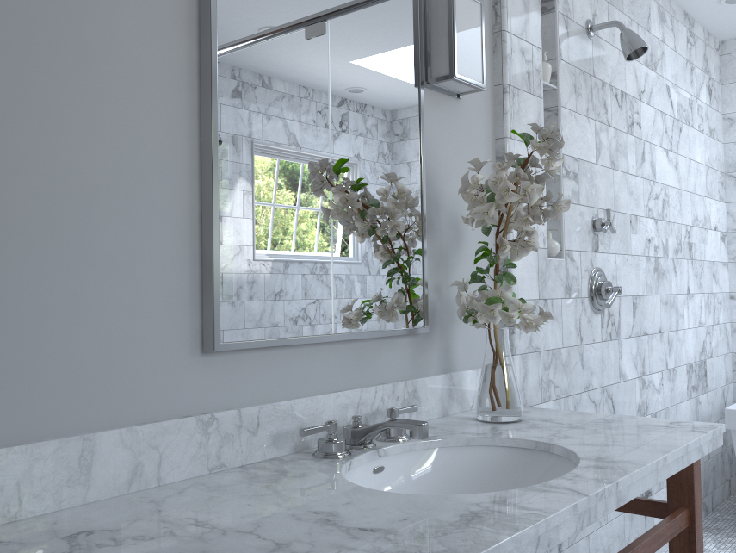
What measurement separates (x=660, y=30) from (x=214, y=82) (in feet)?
19.0

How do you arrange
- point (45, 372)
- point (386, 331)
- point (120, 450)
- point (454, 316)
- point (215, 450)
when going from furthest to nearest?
point (454, 316) > point (386, 331) > point (215, 450) > point (120, 450) > point (45, 372)

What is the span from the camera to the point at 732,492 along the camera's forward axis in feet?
17.8

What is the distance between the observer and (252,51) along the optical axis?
1506 mm

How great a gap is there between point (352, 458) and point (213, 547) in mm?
548

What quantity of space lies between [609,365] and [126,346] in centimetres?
418

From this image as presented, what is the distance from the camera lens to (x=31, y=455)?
1.15 metres

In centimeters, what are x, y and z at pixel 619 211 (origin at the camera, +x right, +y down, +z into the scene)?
(180, -47, 547)

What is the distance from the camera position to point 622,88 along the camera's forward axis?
5.91 metres

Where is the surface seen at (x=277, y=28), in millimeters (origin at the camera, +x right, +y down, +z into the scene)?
(-186, -509, 1561)

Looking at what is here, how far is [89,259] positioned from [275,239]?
0.40 m

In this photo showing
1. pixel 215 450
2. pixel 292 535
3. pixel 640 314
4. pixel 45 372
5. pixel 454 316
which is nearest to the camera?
pixel 292 535

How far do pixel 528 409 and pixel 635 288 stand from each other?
11.4 feet

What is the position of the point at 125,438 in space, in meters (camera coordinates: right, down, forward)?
(-0.40, 0.27, 1.27)

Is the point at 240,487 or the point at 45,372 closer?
the point at 45,372

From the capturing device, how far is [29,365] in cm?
117

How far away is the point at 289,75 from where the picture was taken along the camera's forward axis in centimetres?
158

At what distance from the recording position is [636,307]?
205 inches

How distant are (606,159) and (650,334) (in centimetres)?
134

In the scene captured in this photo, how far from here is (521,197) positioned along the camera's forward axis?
1742 mm

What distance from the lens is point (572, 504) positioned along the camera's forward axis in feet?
3.81

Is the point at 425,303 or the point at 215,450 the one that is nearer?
the point at 215,450
